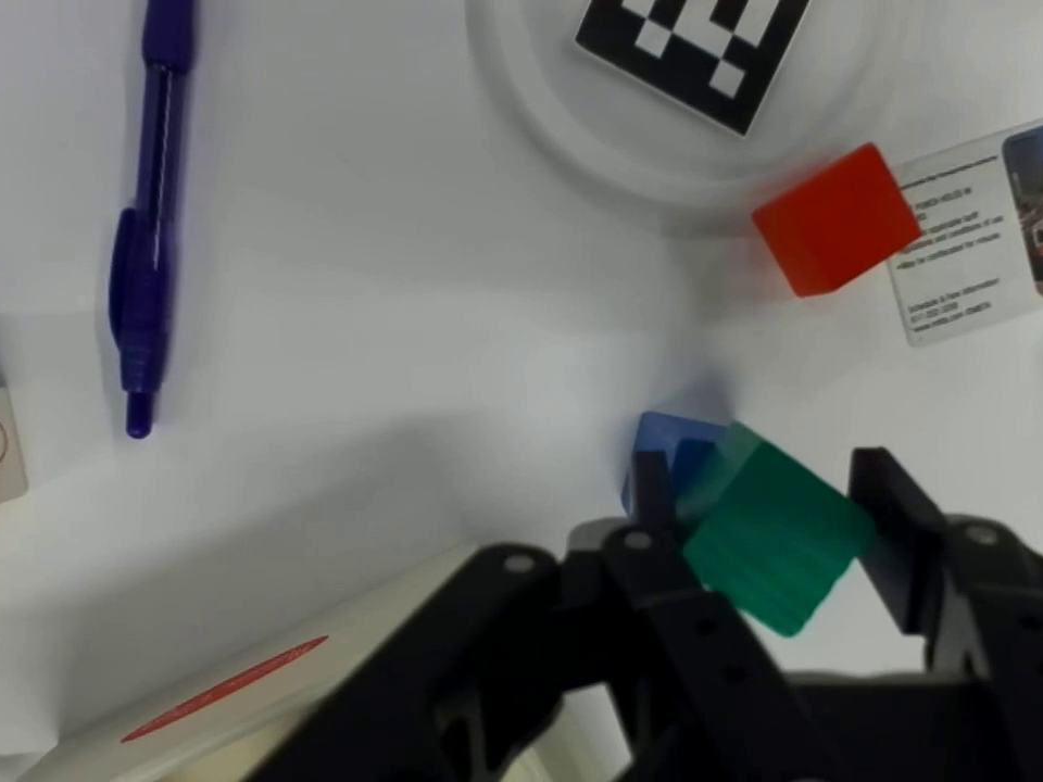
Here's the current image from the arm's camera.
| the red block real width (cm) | 3.8 |
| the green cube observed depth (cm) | 15.0 |
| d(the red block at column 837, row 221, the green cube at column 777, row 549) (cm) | 9.8 |
